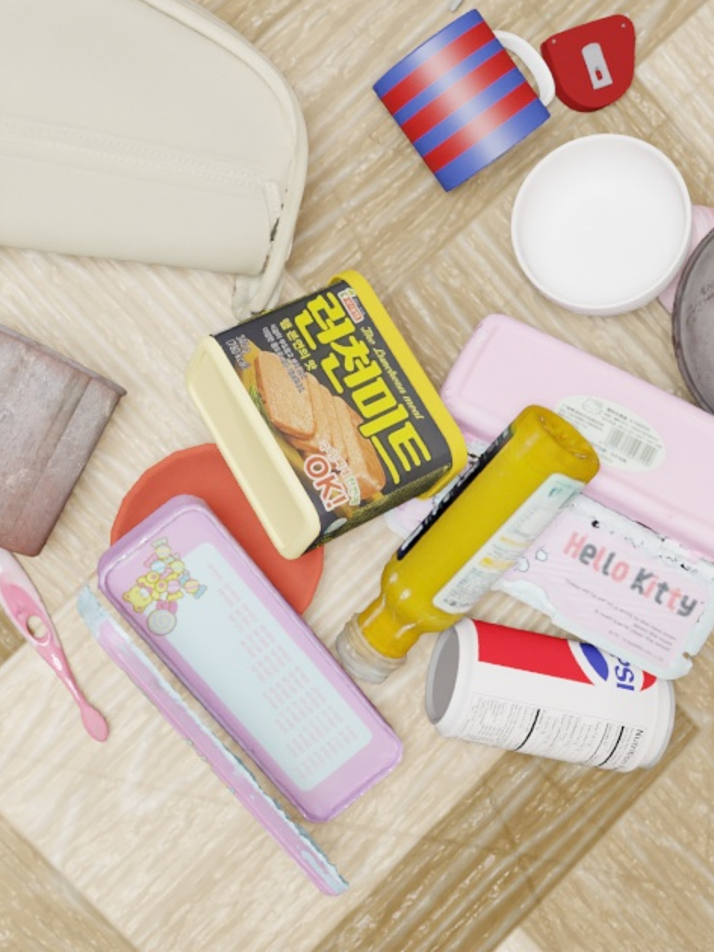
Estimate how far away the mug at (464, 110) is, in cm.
81.8
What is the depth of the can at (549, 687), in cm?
81.6
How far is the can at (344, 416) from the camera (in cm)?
76.5
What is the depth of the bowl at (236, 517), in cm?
79.7
